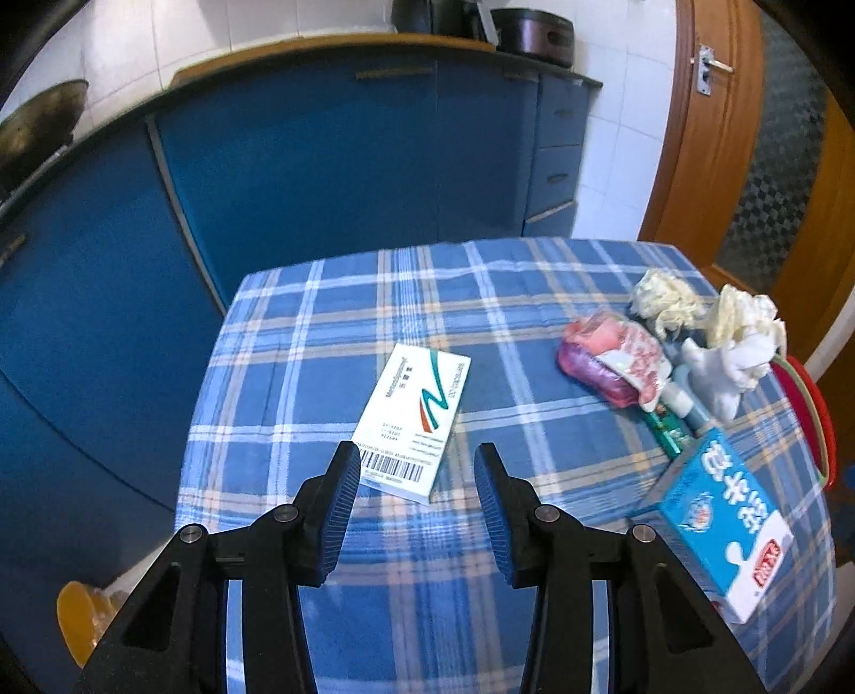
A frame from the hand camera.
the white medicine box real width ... 4.9 centimetres
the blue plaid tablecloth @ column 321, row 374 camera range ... 22.1 centimetres
